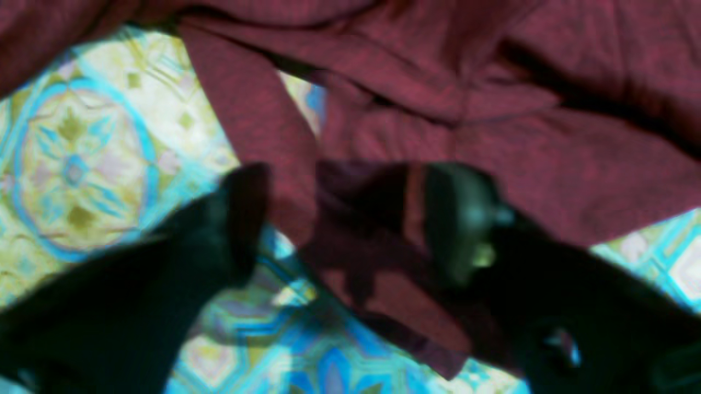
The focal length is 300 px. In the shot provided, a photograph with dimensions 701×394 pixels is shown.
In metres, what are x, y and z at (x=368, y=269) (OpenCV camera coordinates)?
(0.005, 0.028, 0.119)

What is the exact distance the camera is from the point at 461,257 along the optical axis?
0.251 feet

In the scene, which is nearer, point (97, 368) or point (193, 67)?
point (97, 368)

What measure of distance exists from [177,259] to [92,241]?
0.410 ft

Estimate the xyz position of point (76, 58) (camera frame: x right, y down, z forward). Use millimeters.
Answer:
(-139, -70, 145)

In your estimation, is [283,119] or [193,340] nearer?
[283,119]

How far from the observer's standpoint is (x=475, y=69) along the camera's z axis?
121 millimetres

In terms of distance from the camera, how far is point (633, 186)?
0.117 metres

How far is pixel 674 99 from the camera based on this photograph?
107 mm

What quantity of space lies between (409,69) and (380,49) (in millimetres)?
16

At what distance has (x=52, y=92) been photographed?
148 millimetres

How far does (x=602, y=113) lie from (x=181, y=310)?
16.4 cm

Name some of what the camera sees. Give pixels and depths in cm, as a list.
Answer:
- t-shirt [493, 109]: 12.2 cm

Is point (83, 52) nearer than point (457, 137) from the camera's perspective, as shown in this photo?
No

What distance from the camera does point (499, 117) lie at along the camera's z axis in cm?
12.2

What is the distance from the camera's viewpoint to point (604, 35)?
11.0cm

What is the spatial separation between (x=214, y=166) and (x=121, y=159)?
0.050 meters

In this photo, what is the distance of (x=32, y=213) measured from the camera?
15.4 centimetres
